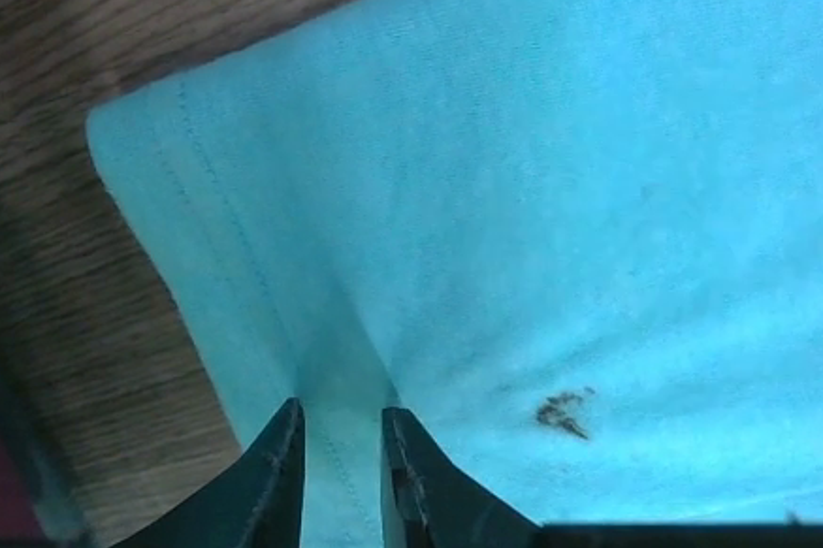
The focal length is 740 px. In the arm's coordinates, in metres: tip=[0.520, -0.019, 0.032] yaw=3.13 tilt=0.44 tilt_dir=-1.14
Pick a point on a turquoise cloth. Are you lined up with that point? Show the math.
Turquoise cloth: pixel (663, 153)
Where the gripper would land: (355, 393)
Gap right in the image ≈ 0.052 m
Gap up in the image ≈ 0.054 m
Image right, in the arm's axes = (cos(yaw), sin(yaw)) = (cos(3.13), sin(3.13)) = (-1.000, 0.012)
Image up, in the arm's axes = (-sin(yaw), cos(yaw)) = (-0.012, -1.000)
Move = gap right × image right + gap up × image up = 0.052 × (-1.000, 0.012) + 0.054 × (-0.012, -1.000) = (-0.053, -0.053) m
Target = tip + move = (0.520, -0.019) + (-0.053, -0.053) = (0.467, -0.072) m
Length of the move = √((-0.053)² + (-0.053)²) = 0.075 m
Lined up (within 0.02 m)? 0.075 ≥ 0.02, so no
